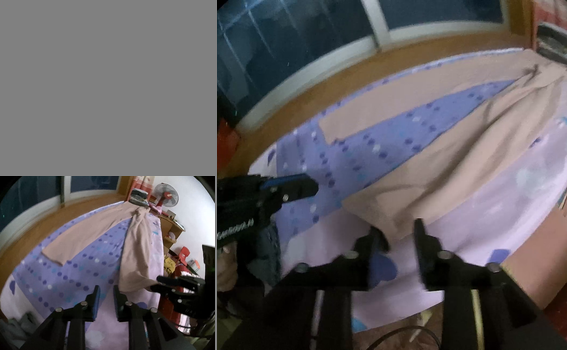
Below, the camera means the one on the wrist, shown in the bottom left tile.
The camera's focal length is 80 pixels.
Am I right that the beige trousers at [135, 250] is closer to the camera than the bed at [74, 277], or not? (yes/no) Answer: No.
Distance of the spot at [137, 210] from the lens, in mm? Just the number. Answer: 462
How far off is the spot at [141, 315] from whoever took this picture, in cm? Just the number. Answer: 5.7
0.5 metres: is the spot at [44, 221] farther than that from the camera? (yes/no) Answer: No.
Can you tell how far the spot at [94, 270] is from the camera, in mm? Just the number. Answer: 207
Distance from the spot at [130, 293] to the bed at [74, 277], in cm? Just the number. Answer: 14.1
